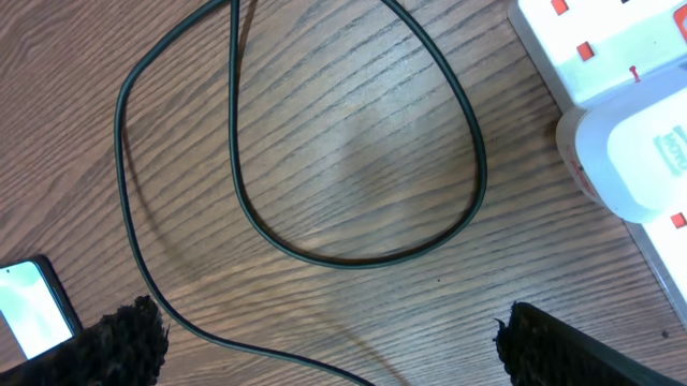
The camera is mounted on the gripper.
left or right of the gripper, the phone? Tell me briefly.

Relative to my fingers, the phone is on my left.

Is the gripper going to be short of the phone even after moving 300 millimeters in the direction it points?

no

